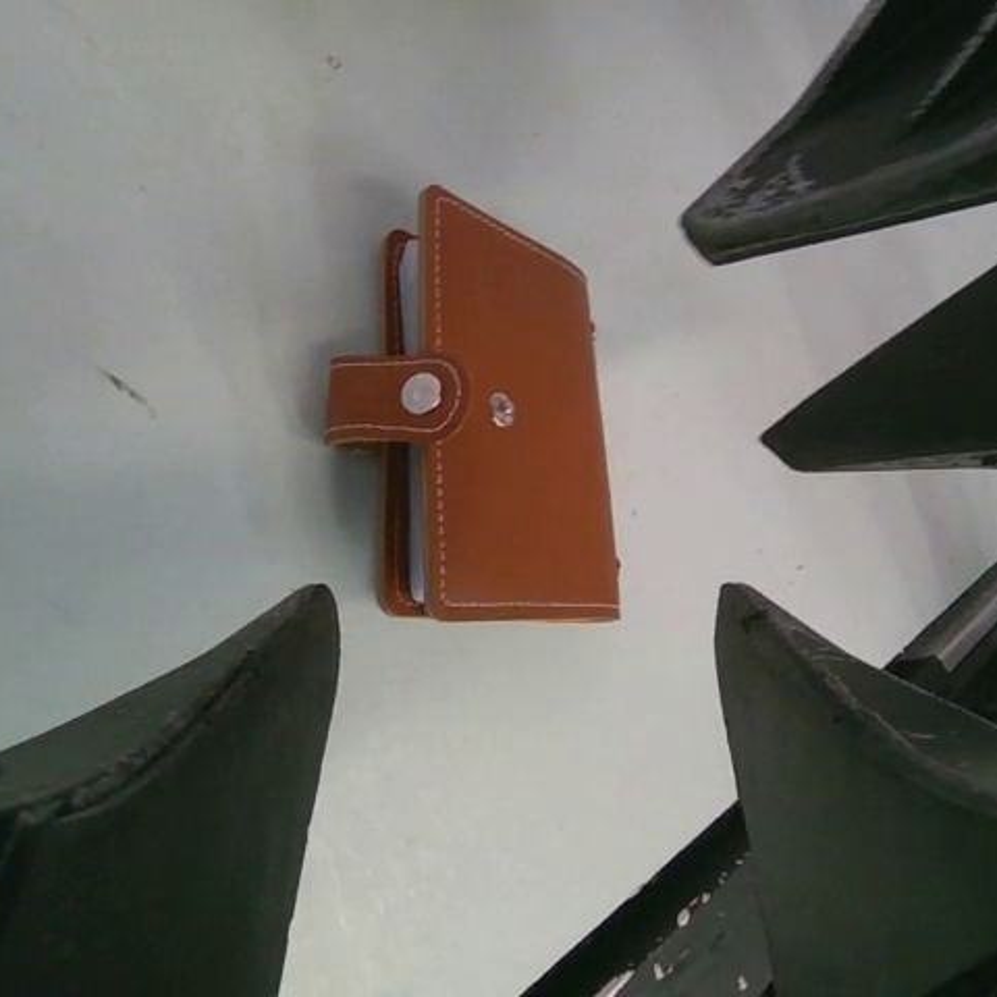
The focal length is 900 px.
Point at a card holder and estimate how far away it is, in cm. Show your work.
Pixel: (482, 399)
Edge pixels: (436, 187), (484, 620)
Size in pixels = √((484 − 436)² + (620 − 187)²) = 436 px
Actual size ≈ 10.3 cm
Depth = focal length × actual size / size in pixels = 900 × 10.3 / 436 = 21.3 cm
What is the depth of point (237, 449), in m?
0.20
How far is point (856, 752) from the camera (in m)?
0.09
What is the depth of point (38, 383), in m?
0.18
